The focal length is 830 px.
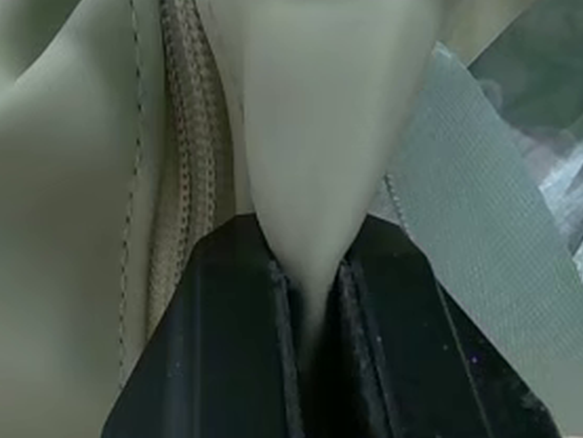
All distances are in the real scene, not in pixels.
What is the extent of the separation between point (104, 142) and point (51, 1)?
0.88 inches

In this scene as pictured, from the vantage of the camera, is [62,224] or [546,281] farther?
[546,281]

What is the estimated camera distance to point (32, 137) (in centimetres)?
9.5

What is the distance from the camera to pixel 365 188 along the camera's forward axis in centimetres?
8.0

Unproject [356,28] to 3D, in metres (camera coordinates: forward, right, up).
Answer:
(0.082, 0.006, 0.019)

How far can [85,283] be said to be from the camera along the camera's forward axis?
105 mm

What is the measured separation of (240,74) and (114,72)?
1.5cm

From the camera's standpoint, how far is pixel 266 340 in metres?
0.068

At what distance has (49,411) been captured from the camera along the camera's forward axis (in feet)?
0.368

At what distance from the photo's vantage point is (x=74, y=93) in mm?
93

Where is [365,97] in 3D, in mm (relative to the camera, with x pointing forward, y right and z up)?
(80, 7, 12)

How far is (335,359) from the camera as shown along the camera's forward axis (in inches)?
3.04

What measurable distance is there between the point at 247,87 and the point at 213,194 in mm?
16

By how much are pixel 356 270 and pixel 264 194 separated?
0.53 inches

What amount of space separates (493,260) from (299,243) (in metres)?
0.046

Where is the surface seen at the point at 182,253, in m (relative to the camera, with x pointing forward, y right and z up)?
(0.102, -0.014, -0.004)

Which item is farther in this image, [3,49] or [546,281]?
[546,281]

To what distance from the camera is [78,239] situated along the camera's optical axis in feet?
0.336

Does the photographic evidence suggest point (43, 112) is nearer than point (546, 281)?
Yes

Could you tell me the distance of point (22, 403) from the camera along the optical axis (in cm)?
11.1
